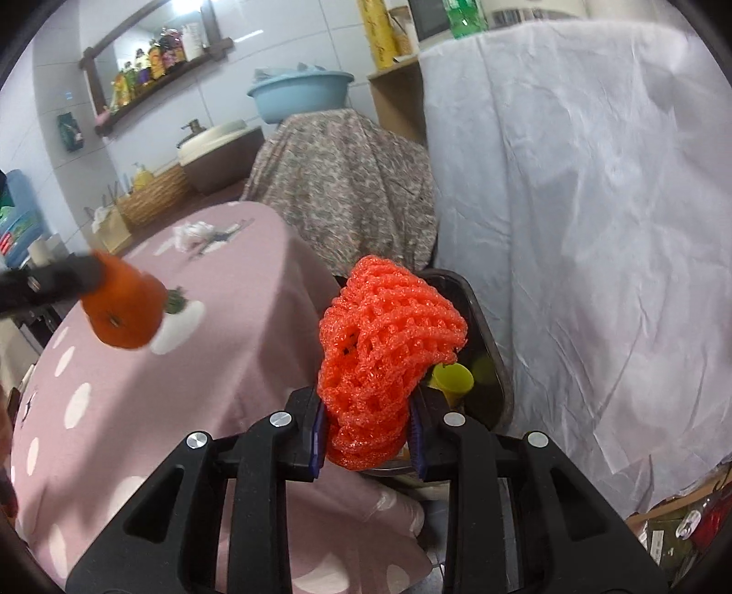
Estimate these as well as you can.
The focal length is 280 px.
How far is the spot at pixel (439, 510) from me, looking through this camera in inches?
~22 inches

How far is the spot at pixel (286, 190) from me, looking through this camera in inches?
~28 inches

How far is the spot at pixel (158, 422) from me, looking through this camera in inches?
~6 inches

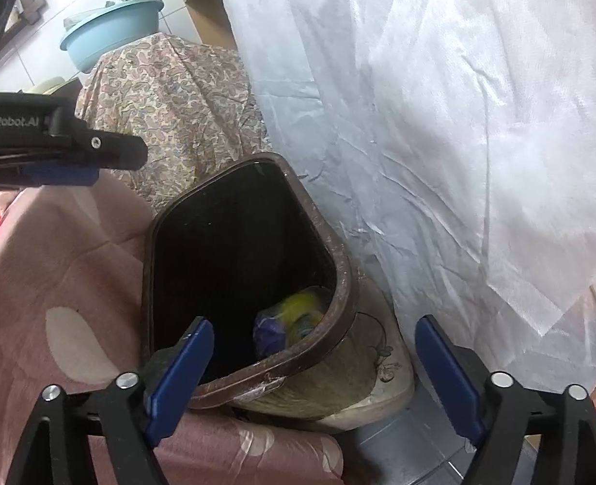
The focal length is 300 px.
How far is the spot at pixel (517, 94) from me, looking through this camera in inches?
~4 inches

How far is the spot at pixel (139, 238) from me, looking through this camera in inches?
~14 inches

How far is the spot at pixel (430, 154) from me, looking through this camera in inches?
~7 inches

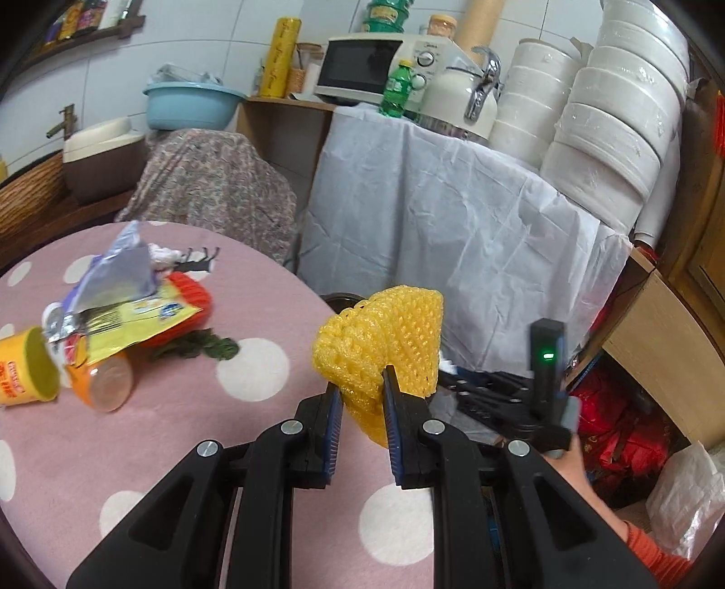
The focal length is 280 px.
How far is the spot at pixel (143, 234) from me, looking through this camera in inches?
~13 inches

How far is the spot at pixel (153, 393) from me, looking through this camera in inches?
~7 inches

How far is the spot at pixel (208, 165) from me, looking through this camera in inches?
~23 inches

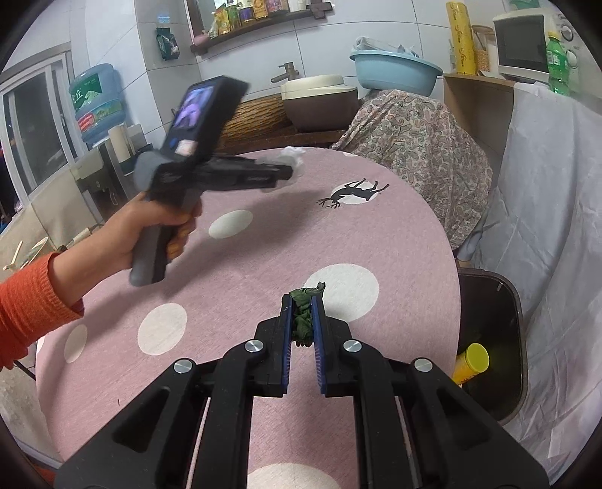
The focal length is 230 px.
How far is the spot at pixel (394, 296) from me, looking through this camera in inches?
~7 inches

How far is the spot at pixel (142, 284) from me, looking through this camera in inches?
~8 inches

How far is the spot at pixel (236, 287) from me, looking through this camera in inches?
~9 inches

